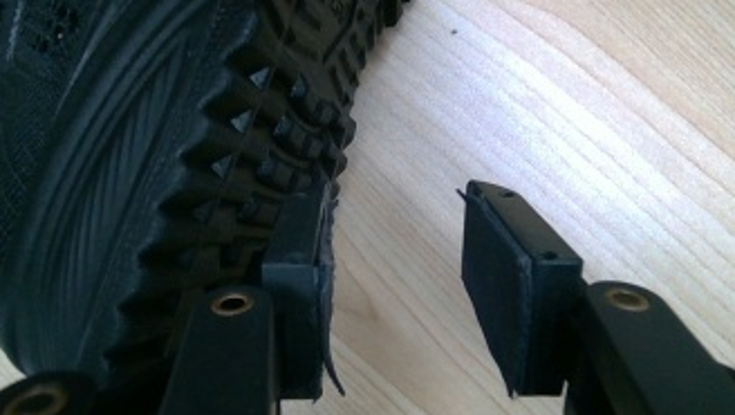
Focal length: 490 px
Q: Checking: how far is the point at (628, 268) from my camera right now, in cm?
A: 17.3
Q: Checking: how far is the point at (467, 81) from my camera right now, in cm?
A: 17.8
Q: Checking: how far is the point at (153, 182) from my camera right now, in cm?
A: 8.4
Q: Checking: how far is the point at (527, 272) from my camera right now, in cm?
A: 7.4
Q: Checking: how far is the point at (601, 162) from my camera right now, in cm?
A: 17.6
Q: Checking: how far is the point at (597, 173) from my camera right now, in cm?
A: 17.6
